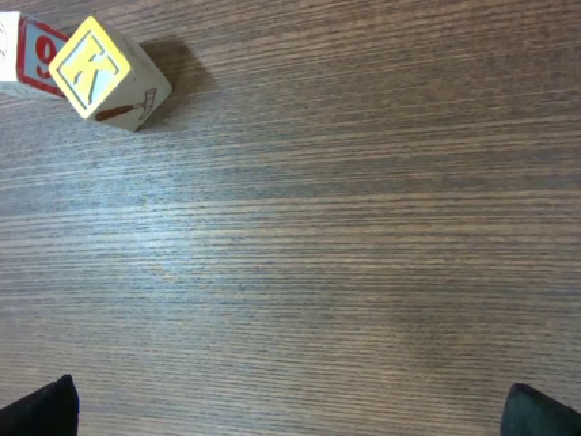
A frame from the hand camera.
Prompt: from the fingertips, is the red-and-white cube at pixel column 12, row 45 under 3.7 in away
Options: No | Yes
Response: No

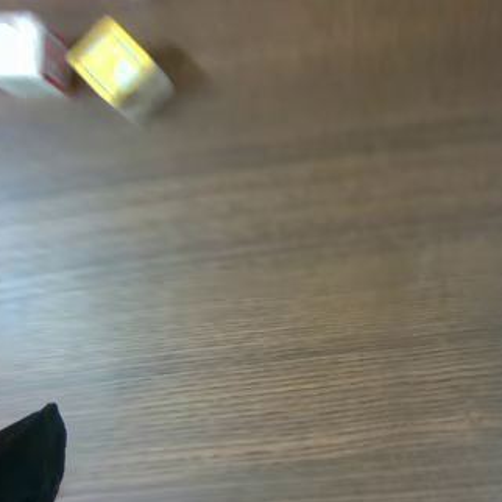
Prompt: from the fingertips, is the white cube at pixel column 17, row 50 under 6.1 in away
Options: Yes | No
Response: No

